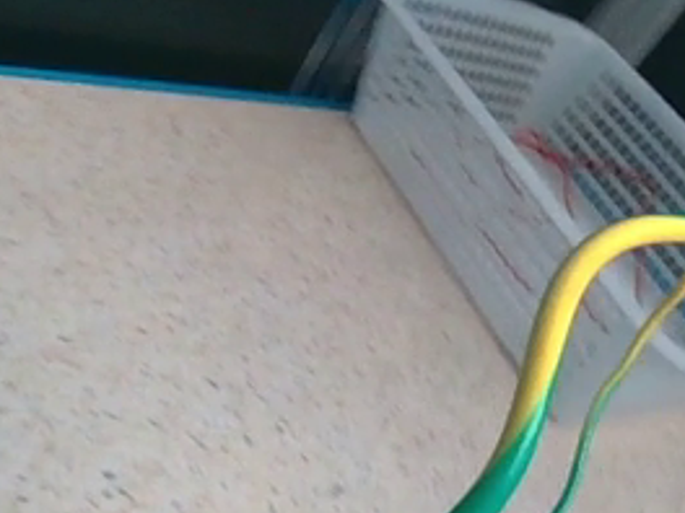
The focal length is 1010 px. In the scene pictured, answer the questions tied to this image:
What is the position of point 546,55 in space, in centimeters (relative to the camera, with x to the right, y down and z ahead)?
(16.4, -16.2, 80.1)

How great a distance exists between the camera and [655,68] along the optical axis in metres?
0.843

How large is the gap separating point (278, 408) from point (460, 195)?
203 mm

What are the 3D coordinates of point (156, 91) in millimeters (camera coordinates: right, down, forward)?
(-114, -102, 621)

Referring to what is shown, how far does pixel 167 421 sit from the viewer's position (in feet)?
1.448

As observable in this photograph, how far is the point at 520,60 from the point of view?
0.789 metres

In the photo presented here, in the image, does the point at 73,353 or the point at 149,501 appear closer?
the point at 149,501

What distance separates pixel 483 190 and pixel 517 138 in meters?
0.245

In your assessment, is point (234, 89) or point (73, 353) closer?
point (73, 353)

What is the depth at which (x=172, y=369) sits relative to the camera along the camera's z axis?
0.465 m

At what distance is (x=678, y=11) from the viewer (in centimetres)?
82.1

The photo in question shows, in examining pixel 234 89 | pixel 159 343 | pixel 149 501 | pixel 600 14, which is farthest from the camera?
pixel 600 14

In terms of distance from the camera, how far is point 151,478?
0.416m

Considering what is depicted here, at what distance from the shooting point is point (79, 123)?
0.559m

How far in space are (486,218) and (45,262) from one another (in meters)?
0.259

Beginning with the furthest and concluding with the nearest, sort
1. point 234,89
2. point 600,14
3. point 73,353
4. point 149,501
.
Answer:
point 600,14 → point 234,89 → point 73,353 → point 149,501

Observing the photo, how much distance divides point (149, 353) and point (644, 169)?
456mm

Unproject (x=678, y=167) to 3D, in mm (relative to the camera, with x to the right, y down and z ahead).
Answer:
(253, -68, 752)

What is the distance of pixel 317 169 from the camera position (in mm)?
652

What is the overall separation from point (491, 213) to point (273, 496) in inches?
9.10

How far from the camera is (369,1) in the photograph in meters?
0.698

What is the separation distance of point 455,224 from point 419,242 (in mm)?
33
